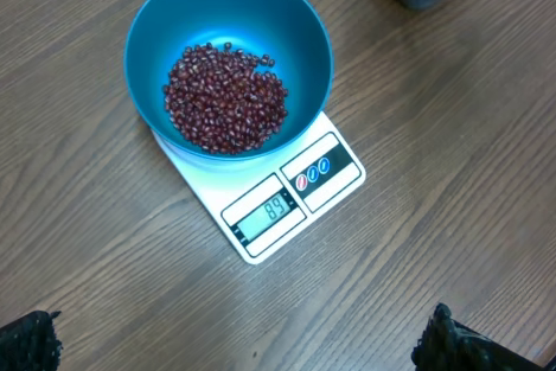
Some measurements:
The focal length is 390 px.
Question: What is the projected distance from the fingertips to the scale at 266,194 along the approach direction?
A) 1092 mm B) 540 mm C) 267 mm
Answer: C

Question: What is the projected distance from the fingertips to the bowl at 256,14 along the approach direction?
A) 324 mm B) 151 mm
Answer: A

Question: camera view, up or down, to get the fingers pointed at the bowl at 256,14
A) up B) down
Answer: A

